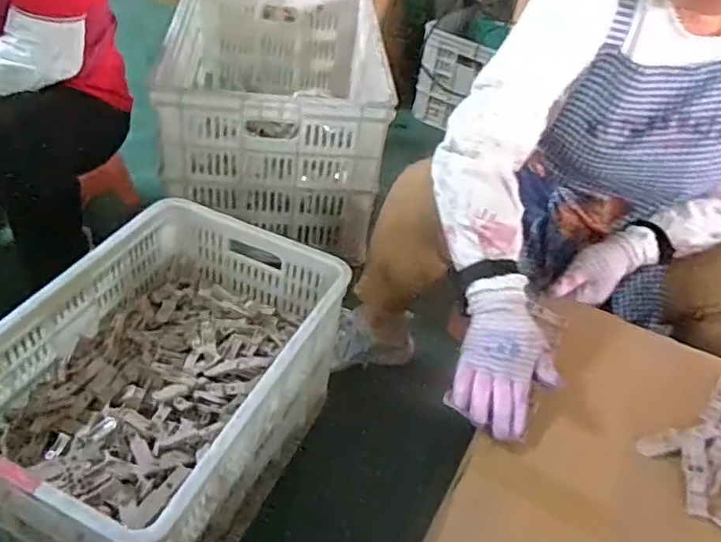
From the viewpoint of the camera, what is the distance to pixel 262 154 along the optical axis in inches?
50.39

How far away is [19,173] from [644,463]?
3.754ft

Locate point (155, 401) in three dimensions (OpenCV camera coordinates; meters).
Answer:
(-0.312, 0.199, 0.917)

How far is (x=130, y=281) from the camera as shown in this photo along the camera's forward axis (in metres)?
0.970

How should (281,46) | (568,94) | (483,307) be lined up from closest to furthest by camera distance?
(483,307) → (568,94) → (281,46)

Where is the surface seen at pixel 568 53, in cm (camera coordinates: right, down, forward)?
(26.9, -28.2, 85.5)

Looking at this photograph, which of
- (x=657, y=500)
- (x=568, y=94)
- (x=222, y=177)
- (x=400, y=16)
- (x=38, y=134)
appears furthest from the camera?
(x=400, y=16)

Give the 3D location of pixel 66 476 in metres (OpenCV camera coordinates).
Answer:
(-0.368, 0.257, 0.741)

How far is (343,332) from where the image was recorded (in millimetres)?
1183

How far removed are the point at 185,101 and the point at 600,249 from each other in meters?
0.785

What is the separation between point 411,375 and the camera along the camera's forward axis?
1208 millimetres

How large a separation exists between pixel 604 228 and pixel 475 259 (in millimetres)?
297

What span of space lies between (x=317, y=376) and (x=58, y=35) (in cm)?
73.0

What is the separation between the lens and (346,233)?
140.4 centimetres

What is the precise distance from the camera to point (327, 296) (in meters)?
0.935

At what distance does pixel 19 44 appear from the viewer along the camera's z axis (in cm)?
103.8

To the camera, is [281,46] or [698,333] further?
[281,46]

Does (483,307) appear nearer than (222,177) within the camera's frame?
Yes

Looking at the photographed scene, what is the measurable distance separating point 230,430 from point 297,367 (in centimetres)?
20.0

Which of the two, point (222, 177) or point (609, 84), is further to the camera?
point (222, 177)

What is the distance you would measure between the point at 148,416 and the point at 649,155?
2.645 feet

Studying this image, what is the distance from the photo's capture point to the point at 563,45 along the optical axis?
2.785 feet

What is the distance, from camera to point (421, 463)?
3.713 feet
